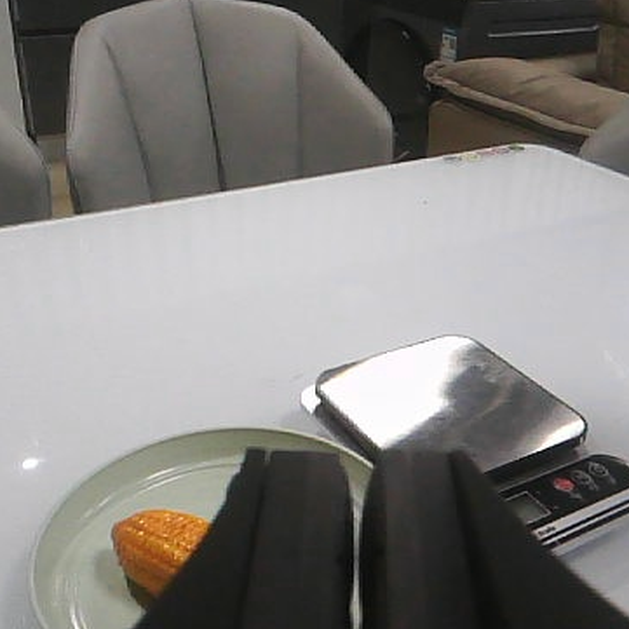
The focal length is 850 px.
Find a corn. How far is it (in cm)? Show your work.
Position in the image: (155, 542)
Edges: (125, 572), (177, 511)
Apparent size = √((177 - 125)² + (572 - 511)²) = 80 px
Physical size ≈ 3.8 cm
Distance = focal length × physical size / apparent size = 850 × 3.8 / 80 = 40.4 cm
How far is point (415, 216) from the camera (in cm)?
94.5
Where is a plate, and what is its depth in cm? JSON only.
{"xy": [86, 610], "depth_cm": 42.4}
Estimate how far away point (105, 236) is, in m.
0.87
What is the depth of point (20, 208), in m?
1.06
